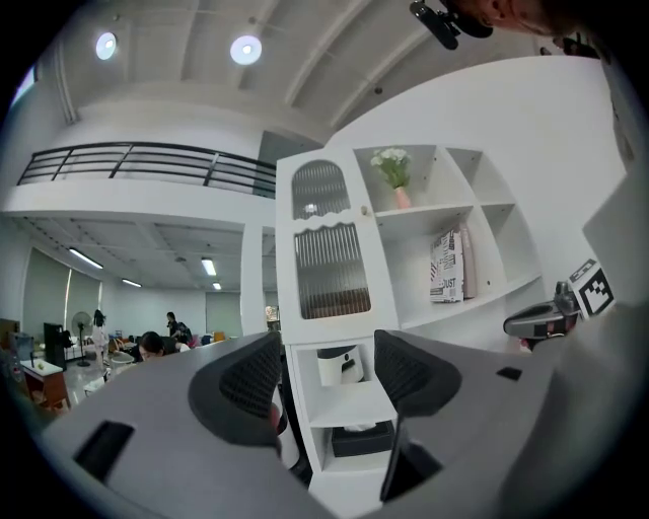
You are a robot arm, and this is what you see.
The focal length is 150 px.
Estimate depth: pixel [423, 274]. A rough figure will do. Answer: ~0.6m
Out of pixel [390, 384] and pixel [220, 135], which is closer in? Answer: pixel [390, 384]
How far is pixel [402, 156] from me, looking through this camera? A rough figure will do. Answer: ~0.5m
How far from the camera would you say pixel [262, 178] is? A rough figure will do. Answer: ~2.2m
Who's farther from the camera here, pixel [227, 231] or pixel [210, 337]? Answer: pixel [210, 337]
How much distance lies between pixel [390, 384] and pixel [220, 135], point to point? A rough figure will do. Answer: ~3.5m
